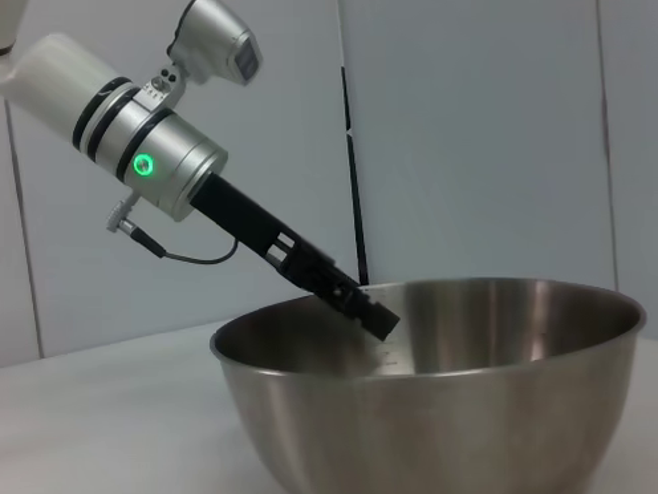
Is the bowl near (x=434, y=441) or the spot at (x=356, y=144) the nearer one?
the bowl near (x=434, y=441)

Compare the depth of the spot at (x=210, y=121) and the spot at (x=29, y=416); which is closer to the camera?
the spot at (x=29, y=416)

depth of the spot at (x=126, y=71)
851mm

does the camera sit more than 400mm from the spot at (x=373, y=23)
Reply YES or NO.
YES

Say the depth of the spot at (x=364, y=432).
342mm

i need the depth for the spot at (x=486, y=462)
338mm

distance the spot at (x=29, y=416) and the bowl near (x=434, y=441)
409mm

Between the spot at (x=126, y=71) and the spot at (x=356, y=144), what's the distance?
304mm

